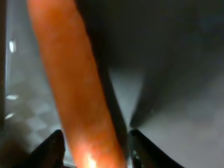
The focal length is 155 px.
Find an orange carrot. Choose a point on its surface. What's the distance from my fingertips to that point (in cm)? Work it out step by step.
Where the fingertips would meet: at (95, 137), depth: about 9.5 cm
Orange carrot: at (72, 78), depth: about 6.8 cm
Ahead = object depth - fingertip depth = 6.8 - 9.5 = -2.7 cm
Right of the fingertips: about -1.0 cm
Down from the fingertips: about -3.6 cm
Distance = sqrt(ahead^2 + right^2 + down^2) = sqrt((-2.7)^2 + (-1.0)^2 + (-3.6)^2) = 4.6 cm
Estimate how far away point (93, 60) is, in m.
0.073
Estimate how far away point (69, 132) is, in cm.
7.6
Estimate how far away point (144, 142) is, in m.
0.073
